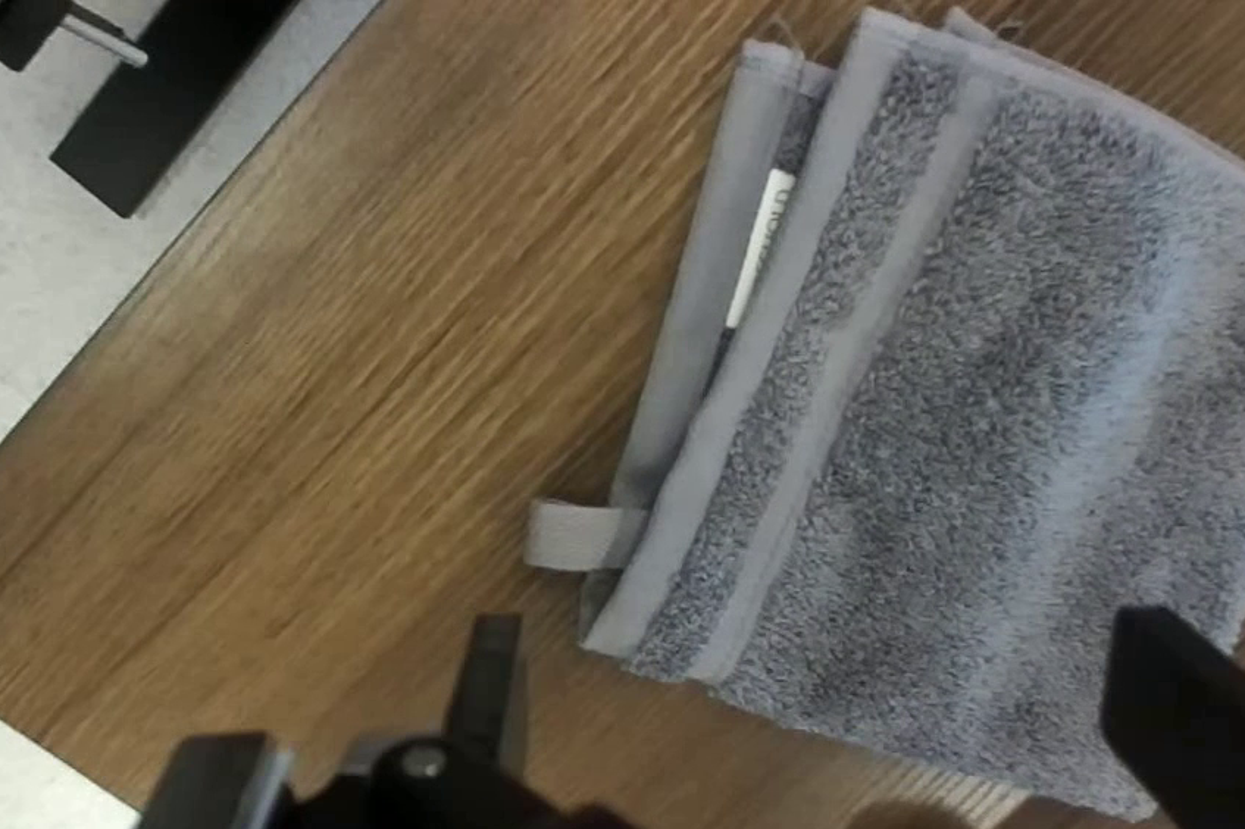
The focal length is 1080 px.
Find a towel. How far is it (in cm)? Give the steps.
Pixel: (1009, 412)
Opposite edges: (885, 754), (1168, 117)
Apparent size = √((1168 - 885)² + (754 - 117)²) = 697 px
Actual size ≈ 18.4 cm
Depth = focal length · actual size / apparent size = 1080 · 18.4 / 697 = 28.5 cm
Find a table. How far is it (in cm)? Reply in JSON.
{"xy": [287, 382], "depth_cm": 27.3}
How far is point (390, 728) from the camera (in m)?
0.305
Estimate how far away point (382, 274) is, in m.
0.268
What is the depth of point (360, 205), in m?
0.262
